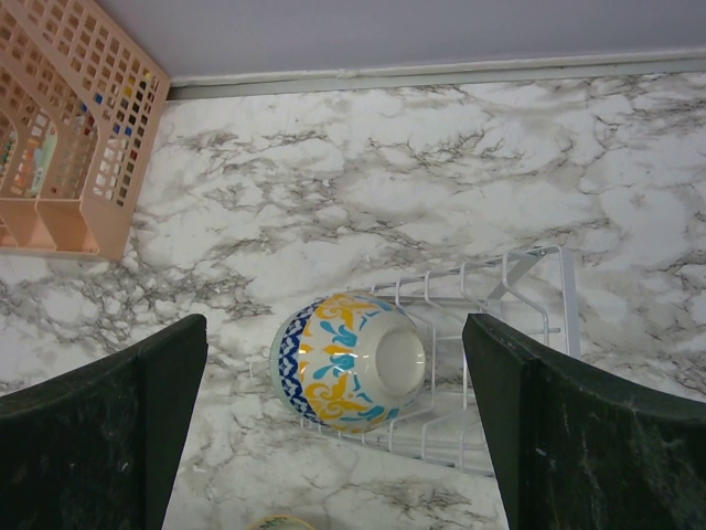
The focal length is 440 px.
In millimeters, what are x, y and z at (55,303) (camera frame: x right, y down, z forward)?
(-458, 55, 658)

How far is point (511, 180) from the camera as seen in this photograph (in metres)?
0.515

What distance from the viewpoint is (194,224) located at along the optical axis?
24.62 inches

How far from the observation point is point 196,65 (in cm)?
67.9

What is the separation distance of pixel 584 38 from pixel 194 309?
23.45 inches

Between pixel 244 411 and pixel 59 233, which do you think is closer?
pixel 244 411

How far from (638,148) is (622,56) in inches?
4.87

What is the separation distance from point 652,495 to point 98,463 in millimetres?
96

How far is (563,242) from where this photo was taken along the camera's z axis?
481 mm

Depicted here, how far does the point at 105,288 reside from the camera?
638 mm

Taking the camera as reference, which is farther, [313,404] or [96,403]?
[313,404]

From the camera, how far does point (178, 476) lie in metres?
0.530

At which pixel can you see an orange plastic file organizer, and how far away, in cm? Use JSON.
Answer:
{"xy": [66, 144], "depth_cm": 63.3}

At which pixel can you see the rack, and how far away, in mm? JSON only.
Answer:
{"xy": [569, 300], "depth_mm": 275}

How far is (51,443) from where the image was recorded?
0.237 ft

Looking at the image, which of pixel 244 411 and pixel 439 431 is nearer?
pixel 439 431

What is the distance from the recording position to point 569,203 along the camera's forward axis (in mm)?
490

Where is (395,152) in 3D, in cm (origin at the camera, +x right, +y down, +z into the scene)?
(5.3, -14.9, 56.8)

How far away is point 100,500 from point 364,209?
491mm
